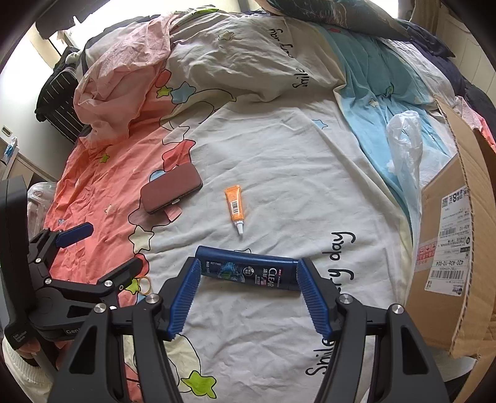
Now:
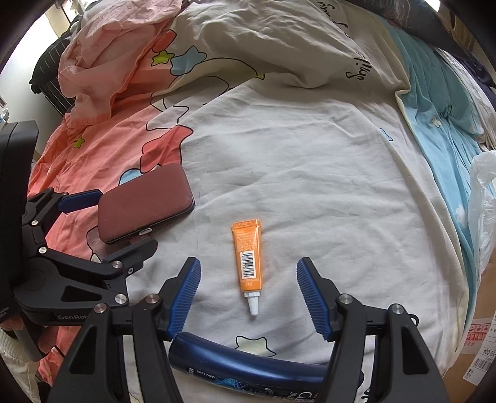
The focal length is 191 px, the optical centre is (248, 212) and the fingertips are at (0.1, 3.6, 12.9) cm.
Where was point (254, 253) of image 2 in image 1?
[237, 201]
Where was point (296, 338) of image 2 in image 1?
[266, 246]
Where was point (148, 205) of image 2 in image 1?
[175, 186]
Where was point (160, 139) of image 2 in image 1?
[175, 149]
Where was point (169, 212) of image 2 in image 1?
[189, 188]
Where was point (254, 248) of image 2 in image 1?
[237, 198]
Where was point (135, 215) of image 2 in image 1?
[167, 193]
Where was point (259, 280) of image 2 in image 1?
[241, 214]
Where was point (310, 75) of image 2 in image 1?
[266, 93]
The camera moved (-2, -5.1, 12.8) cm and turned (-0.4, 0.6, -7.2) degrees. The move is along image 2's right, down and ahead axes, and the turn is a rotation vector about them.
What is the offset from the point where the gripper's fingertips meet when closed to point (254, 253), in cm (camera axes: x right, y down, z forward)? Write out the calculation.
In image 1: (237, 201)
Lens distortion: small
Without the rotation = (237, 201) rotated by (0.4, -0.6, 7.2) degrees = (237, 198)
Parallax in y = 198 - 253 = -55 px
Pixels from centre = 198 - 212 = -14 px
Depth = (focal length * move down - pixels from centre * move ahead) / parallax = (191 * (-5.1) - (-14) * 12.8) / (-55) = (-974.1 - (-179.2)) / (-55) = -794.9 / (-55) = 14.5 cm
Right of the camera = (x - centre x) * depth / focal length = (254 - 248) * 14.5 / 191 = 0.5 cm
Down from the camera = (y - centre y) * depth / focal length = (253 - 212) * 14.5 / 191 = 3.1 cm
Offset = (right, down, depth) - fingertips = (0.5, 3.1, 14.5) - (0.1, 3.6, 12.9) = (0.4, -0.5, 1.6) cm
If I closed now, would that point be between the fingertips? no
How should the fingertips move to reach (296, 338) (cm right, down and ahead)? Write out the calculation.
In image 1: (266, 246)
Lens distortion: too large to triangulate
Depth by eye ≈ 12.1 cm
Right of the camera ≈ 3.7 cm
Down from the camera ≈ 9.7 cm
Offset = (right, down, depth) - fingertips = (3.7, 9.7, 12.1) - (0.1, 3.6, 12.9) = (3.6, 6.1, -0.8) cm
If I closed now, would that point be between the fingertips? no
